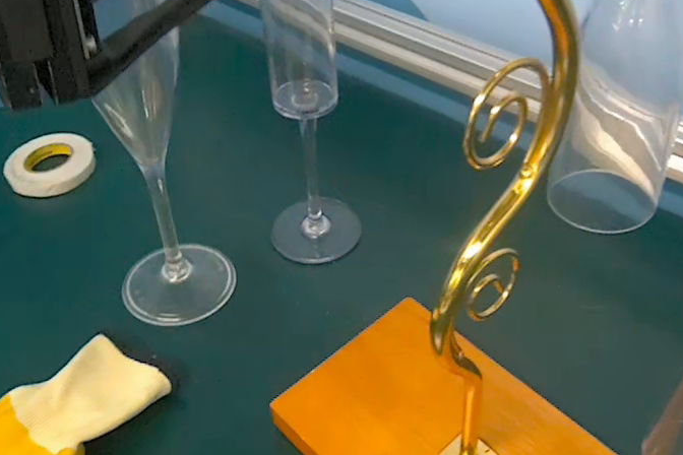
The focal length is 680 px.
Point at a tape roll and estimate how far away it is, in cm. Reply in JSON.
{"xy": [35, 183], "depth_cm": 58.6}
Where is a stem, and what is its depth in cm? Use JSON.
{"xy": [313, 191], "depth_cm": 52.4}
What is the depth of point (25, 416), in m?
0.398
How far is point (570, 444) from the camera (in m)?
0.394
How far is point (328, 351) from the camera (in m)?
0.468
